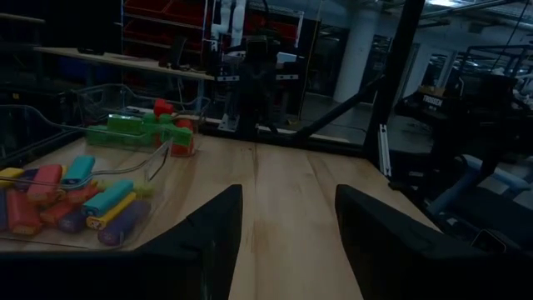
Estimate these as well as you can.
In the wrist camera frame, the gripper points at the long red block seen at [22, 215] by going down.
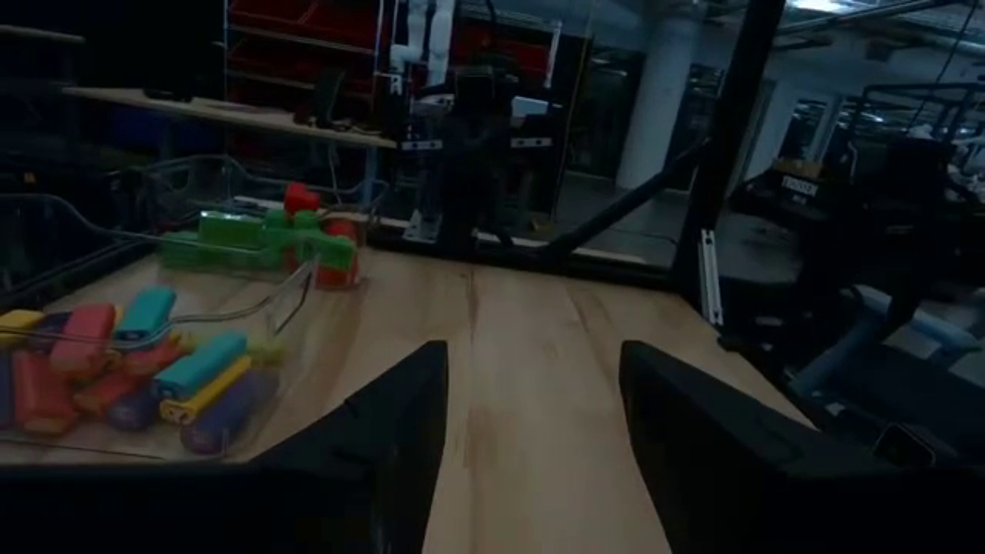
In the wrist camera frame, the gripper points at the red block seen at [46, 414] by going down.
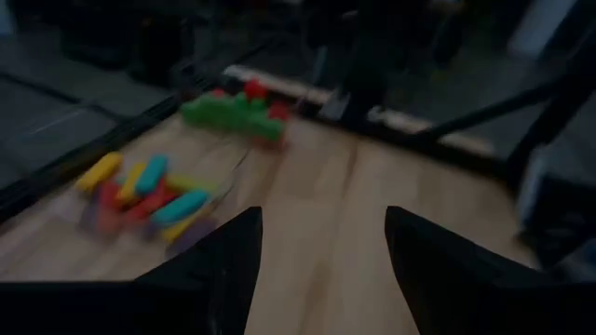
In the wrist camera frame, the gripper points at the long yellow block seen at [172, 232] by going down.
